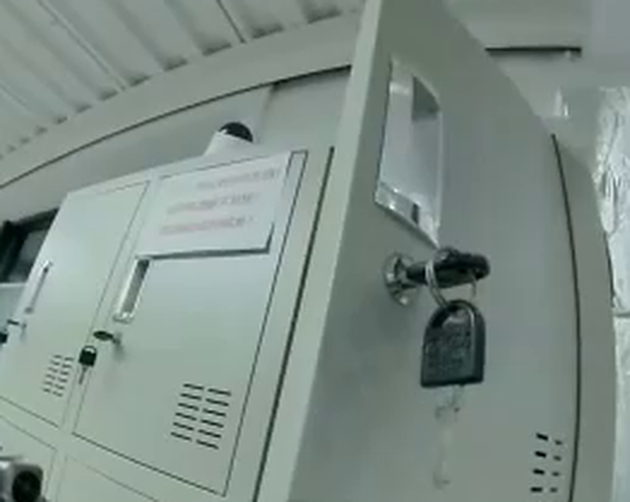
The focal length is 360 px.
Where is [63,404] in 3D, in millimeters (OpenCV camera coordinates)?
(-358, 204, 415)

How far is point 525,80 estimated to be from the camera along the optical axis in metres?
1.060

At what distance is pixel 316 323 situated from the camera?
0.124 meters

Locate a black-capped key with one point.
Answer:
(448, 342)

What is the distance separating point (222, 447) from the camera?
0.311 m

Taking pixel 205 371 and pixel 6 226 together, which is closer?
pixel 205 371

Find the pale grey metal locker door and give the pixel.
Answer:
[491,450]

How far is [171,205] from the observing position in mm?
532

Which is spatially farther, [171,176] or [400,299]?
[171,176]

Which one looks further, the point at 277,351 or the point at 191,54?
the point at 191,54

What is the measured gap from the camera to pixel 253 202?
46.7 centimetres

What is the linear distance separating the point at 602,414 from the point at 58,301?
734 millimetres

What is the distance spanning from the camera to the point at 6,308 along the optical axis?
7.205 feet

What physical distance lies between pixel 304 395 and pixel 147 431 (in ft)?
1.100

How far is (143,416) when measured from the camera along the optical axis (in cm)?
36.1

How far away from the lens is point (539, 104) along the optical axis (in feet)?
3.252

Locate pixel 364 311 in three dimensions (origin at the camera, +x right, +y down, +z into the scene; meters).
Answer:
(0.018, 0.022, 0.132)

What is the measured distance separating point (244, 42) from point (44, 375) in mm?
1517

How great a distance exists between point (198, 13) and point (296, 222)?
1.432m
